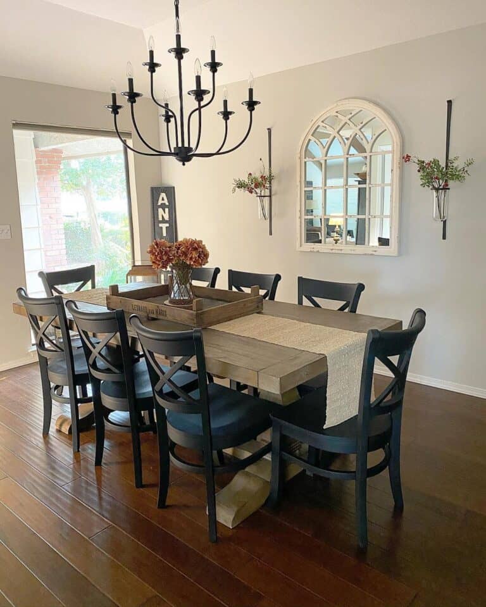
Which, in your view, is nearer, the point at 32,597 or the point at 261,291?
the point at 32,597

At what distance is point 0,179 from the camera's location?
420 centimetres

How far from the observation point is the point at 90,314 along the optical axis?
7.92 ft

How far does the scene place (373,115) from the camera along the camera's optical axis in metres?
3.74

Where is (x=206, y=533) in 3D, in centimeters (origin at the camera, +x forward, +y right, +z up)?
(216, -16, -101)

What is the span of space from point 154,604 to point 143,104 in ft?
15.6

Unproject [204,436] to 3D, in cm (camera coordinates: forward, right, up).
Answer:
(205, -16, -55)

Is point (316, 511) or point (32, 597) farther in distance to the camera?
point (316, 511)

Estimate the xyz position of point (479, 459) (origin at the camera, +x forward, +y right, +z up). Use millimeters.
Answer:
(2715, 1305, -863)

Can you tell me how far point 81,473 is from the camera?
105 inches

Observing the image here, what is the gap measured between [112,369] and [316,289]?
1.36m

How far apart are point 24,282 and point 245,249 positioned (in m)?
2.07

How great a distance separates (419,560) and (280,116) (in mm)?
3600

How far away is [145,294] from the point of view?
3162 mm

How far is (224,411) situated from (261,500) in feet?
1.58

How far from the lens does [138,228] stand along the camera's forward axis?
5379mm

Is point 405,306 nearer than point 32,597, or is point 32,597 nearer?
point 32,597

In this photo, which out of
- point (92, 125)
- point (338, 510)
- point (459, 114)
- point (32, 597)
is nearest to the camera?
point (32, 597)

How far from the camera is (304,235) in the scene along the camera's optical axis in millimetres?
4332

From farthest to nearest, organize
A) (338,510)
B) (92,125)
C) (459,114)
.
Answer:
1. (92,125)
2. (459,114)
3. (338,510)

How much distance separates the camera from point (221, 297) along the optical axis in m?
3.04

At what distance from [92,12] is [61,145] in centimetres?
135

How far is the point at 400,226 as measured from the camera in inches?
147
